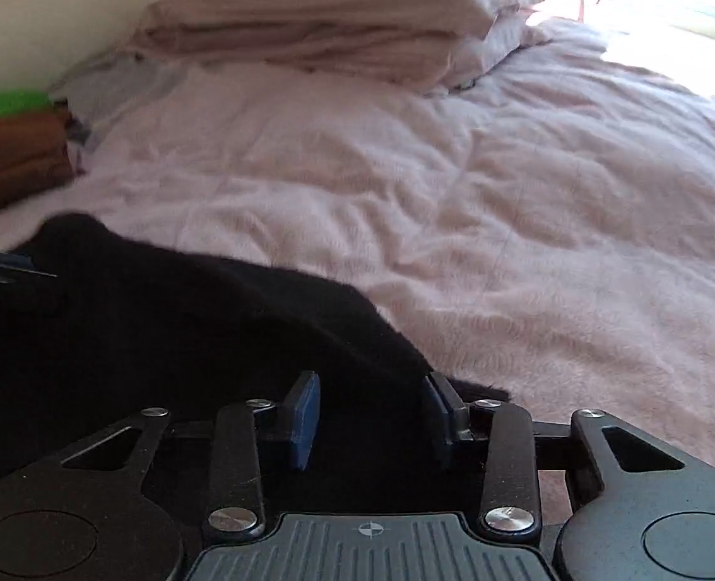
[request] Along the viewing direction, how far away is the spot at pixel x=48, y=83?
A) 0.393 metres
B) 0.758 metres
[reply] B)
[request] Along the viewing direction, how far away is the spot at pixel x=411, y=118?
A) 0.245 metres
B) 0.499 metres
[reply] B)
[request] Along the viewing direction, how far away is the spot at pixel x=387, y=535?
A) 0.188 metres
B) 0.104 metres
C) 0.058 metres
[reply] C)
